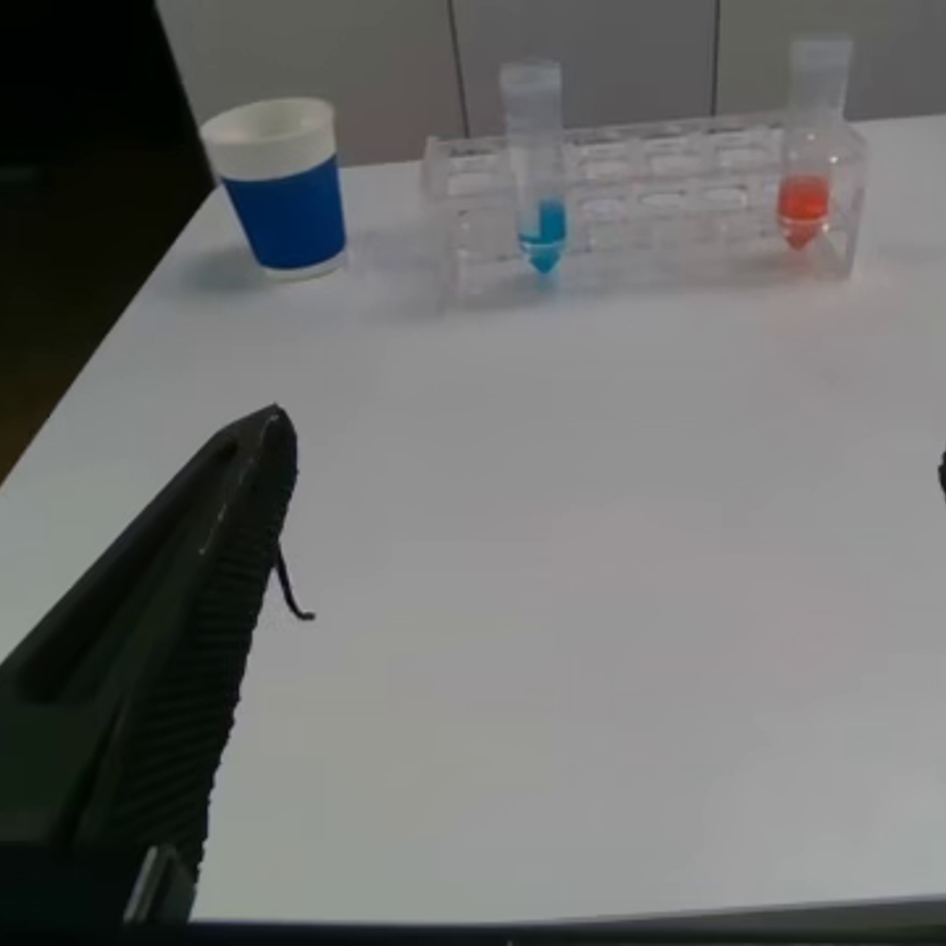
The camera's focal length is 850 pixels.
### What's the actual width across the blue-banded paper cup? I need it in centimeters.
~6.3 cm.

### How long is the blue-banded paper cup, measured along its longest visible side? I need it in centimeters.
~10.8 cm.

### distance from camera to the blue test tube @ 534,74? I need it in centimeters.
~43.5 cm.

